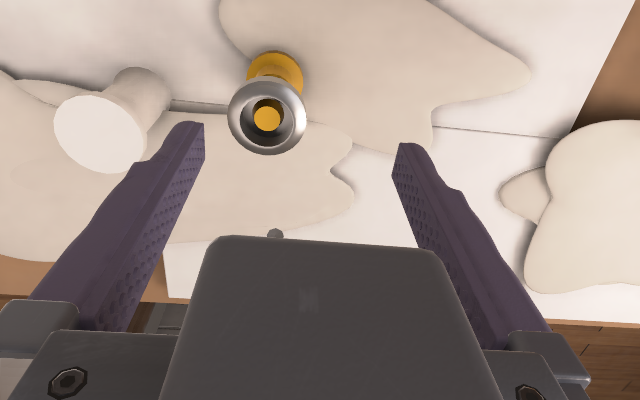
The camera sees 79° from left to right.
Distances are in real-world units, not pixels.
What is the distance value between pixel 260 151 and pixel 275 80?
45 millimetres

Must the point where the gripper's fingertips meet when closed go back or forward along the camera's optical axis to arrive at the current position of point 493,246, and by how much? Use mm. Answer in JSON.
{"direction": "back", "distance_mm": 57}

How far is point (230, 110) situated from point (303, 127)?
0.045 meters

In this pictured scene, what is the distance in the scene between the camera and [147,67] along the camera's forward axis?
0.314m

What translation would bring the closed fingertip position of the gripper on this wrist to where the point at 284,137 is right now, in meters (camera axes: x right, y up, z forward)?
(-0.015, 0.018, 0.080)

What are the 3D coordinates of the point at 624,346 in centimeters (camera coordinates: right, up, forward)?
(142.1, -68.4, 182.6)

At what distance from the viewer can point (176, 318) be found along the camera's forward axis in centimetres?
98.3

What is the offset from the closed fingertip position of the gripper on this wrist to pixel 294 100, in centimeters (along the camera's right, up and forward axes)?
(-0.7, 3.7, 6.3)

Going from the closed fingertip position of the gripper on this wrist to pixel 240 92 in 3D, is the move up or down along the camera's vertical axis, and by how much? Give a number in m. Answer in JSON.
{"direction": "up", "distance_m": 0.041}

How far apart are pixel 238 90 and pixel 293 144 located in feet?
0.151

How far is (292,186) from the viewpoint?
36.9 centimetres

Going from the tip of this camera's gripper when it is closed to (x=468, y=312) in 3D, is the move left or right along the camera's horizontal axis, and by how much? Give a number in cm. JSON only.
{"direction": "right", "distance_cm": 4.3}

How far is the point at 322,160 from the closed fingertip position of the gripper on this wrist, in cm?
18.7

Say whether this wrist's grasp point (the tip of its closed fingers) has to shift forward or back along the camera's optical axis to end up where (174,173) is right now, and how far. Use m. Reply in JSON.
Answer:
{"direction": "back", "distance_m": 0.044}

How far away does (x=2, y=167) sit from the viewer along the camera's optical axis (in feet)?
1.125

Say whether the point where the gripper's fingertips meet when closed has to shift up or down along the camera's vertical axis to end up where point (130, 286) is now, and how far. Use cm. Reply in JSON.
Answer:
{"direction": "down", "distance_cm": 4.2}

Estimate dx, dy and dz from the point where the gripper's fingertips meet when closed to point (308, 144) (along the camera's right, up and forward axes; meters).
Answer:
(-0.002, 0.027, 0.176)

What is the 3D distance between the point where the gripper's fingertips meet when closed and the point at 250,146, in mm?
86

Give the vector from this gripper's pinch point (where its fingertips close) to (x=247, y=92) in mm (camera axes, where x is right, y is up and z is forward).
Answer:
(-34, 41, 59)

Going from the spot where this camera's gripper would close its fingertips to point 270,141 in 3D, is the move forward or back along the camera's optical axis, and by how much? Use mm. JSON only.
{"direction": "forward", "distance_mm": 83}
